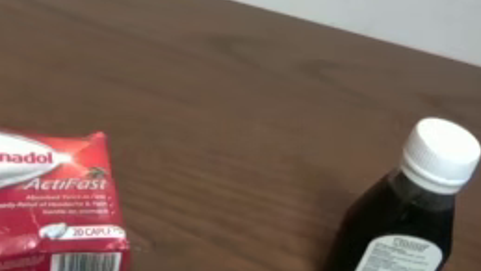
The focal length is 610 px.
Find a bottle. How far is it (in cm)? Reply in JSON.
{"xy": [392, 245], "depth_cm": 27.6}
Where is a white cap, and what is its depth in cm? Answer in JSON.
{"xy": [442, 151], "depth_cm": 25.5}
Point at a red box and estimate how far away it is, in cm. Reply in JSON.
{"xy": [49, 247], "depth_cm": 26.5}
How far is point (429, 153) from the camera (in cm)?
25.5
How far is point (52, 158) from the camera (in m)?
0.31
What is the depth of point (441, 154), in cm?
25.4
